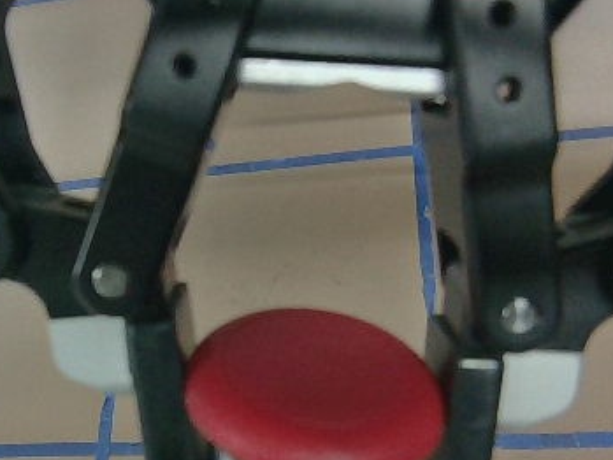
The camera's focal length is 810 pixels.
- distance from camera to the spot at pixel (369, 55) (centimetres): 10.8
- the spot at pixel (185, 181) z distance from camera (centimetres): 11.1
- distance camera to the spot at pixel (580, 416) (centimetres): 54.1
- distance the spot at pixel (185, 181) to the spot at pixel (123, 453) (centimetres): 50.4
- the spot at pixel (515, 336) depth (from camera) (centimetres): 11.7
